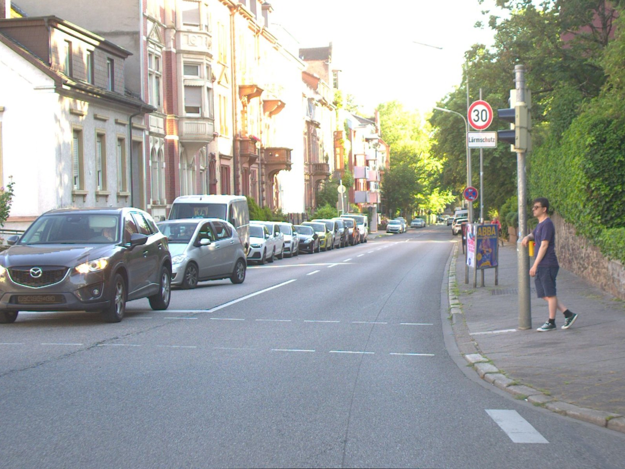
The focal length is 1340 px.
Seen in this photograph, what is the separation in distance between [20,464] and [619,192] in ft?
51.8

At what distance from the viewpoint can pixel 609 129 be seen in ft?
73.2

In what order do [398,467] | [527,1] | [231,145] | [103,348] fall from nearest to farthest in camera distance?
[398,467], [103,348], [527,1], [231,145]

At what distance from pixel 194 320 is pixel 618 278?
7930 mm

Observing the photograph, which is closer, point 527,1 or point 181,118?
point 527,1

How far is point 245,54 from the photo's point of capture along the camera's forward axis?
73.5 meters

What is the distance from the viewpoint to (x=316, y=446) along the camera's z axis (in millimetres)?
9011

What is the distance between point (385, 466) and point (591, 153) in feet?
50.9

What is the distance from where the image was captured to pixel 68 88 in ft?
136

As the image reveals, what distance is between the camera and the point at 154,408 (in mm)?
10612

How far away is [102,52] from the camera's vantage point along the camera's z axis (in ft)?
155

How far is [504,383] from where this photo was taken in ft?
40.4

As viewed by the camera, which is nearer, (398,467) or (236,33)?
(398,467)

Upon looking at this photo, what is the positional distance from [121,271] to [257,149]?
55.9 m

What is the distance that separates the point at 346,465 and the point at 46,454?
1927 millimetres

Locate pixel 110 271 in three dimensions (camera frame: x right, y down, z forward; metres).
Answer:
(-2.78, 0.51, 18.42)

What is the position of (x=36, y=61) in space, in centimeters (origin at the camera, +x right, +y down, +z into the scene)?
(-855, -530, 4154)

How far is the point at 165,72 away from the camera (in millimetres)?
55292

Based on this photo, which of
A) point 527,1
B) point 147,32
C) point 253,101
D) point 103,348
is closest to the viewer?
point 103,348

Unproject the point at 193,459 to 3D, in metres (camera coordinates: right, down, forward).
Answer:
(-0.75, 1.40, 8.43)

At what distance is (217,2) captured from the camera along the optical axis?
196ft

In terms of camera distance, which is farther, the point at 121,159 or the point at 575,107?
the point at 121,159

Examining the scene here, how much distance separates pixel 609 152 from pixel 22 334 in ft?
34.0
